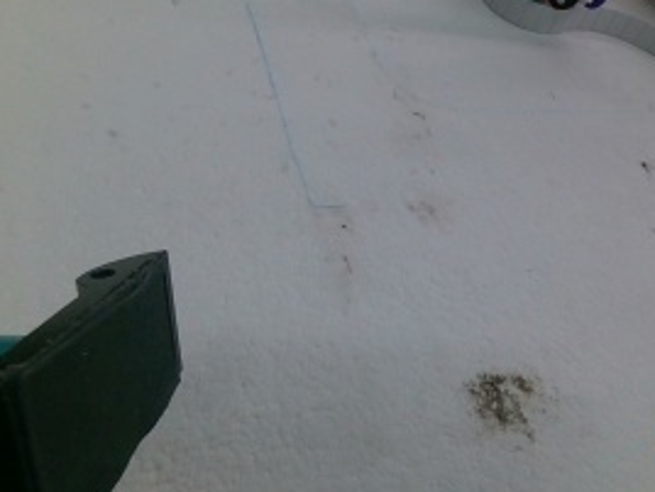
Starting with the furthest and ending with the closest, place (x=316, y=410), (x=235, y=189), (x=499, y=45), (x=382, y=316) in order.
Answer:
(x=499, y=45) → (x=235, y=189) → (x=382, y=316) → (x=316, y=410)

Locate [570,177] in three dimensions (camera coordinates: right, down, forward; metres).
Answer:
(0.109, -0.031, 0.227)

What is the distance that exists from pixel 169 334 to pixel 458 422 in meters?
0.096

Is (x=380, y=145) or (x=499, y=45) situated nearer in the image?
(x=380, y=145)

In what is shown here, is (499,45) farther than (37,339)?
Yes

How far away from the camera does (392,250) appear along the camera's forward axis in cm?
18.4

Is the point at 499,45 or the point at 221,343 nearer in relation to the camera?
the point at 221,343

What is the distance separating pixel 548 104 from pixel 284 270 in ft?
0.565

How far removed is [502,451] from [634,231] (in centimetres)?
12.3

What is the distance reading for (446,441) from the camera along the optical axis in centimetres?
14.7

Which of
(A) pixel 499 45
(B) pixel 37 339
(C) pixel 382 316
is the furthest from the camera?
(A) pixel 499 45

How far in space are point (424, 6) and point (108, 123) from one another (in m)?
0.187

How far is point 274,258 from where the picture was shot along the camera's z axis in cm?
17.3

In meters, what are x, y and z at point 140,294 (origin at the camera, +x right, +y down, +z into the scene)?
(-0.027, 0.007, 0.080)

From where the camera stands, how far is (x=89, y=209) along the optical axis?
17.2 centimetres

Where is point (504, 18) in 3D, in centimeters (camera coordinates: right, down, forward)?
(10.4, -13.4, 30.2)

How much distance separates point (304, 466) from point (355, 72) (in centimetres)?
17.2

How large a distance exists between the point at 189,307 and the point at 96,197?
50 mm

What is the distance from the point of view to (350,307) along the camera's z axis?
0.549 ft

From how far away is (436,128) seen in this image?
22.9 cm

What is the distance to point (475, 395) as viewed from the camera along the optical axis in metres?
0.157

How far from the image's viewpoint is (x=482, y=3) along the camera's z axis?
0.311 m

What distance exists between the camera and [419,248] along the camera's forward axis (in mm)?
187
